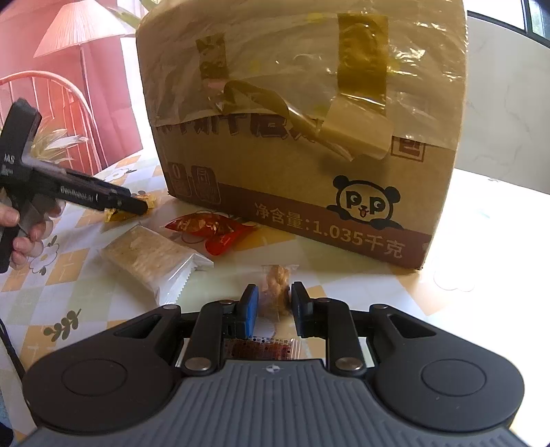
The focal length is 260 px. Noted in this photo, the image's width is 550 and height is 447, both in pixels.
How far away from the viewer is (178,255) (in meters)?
0.19

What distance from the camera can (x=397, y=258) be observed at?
0.572 feet

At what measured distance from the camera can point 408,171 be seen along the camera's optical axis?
13.7 cm

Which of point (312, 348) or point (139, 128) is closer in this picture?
point (312, 348)

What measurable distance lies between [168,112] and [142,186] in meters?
0.17

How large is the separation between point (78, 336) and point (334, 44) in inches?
10.52

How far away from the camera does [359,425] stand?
36 mm

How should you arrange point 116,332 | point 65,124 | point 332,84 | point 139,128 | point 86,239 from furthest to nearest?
1. point 139,128
2. point 65,124
3. point 86,239
4. point 332,84
5. point 116,332

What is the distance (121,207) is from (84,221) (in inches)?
4.99

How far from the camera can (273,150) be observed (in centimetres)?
18.3

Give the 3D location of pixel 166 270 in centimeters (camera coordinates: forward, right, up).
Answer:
(17.4, -7.9, -3.1)

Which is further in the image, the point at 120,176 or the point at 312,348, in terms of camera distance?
the point at 120,176

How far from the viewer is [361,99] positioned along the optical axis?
0.13 m

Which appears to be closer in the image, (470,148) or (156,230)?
(156,230)

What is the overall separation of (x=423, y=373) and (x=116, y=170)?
1.808ft

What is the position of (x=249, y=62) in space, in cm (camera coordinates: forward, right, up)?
(14.6, -1.6, 11.2)

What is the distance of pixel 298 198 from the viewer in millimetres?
196

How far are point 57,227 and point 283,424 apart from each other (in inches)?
16.41

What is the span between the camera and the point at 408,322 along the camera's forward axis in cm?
7.5

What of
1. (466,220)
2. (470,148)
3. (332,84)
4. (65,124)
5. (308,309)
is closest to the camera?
(308,309)

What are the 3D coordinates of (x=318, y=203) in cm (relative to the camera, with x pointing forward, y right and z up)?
(18.9, 3.3, 1.8)

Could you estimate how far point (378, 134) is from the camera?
0.09m

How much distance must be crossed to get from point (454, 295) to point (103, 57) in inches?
28.46
